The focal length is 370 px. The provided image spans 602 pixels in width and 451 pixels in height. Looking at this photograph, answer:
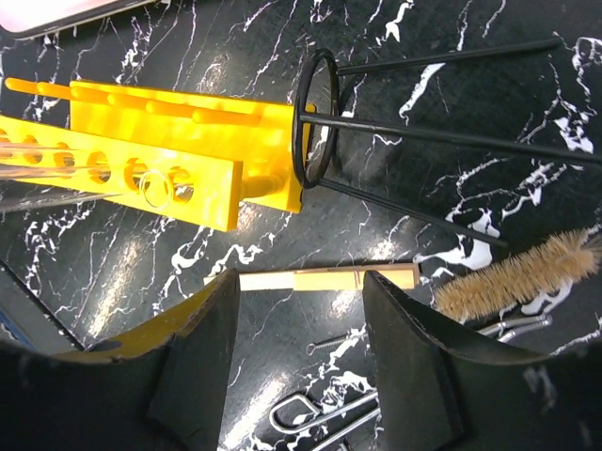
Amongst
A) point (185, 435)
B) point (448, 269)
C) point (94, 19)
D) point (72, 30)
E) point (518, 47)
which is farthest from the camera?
point (72, 30)

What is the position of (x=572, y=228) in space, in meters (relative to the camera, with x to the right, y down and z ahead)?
(0.159, 0.000, 0.216)

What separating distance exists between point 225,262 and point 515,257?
21.8 centimetres

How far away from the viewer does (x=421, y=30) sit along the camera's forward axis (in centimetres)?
22.8

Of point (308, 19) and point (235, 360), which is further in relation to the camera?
point (235, 360)

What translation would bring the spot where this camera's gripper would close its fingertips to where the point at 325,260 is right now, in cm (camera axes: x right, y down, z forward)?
(1.8, 0.4, 13.1)

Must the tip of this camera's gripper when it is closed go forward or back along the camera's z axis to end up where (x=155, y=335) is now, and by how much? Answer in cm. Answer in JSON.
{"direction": "back", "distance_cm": 6.8}

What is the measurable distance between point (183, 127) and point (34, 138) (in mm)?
101

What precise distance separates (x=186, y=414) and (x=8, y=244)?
0.479 metres

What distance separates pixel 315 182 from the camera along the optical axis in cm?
24.5

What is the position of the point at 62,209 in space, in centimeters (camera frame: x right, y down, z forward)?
(-25.5, -2.1, 38.5)

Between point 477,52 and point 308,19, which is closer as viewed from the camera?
point 477,52

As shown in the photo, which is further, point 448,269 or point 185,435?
point 448,269

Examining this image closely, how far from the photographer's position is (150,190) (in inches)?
8.51

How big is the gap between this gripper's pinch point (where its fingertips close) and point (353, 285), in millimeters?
116

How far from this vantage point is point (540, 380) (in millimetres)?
42

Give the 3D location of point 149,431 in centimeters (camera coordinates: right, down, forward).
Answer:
(-2.8, 3.6, 6.5)

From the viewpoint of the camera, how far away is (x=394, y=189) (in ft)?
0.826

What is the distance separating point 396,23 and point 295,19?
7.1 cm

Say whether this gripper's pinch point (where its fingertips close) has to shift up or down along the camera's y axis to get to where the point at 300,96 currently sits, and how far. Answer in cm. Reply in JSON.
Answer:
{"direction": "up", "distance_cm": 8.5}

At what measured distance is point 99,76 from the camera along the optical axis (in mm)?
333

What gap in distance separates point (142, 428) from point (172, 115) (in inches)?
8.15

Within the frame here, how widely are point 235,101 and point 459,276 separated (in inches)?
7.83

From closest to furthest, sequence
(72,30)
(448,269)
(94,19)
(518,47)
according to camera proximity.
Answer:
1. (518,47)
2. (448,269)
3. (94,19)
4. (72,30)

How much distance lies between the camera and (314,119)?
18.0 centimetres

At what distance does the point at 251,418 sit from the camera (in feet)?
1.103

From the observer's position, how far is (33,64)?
36.3 cm
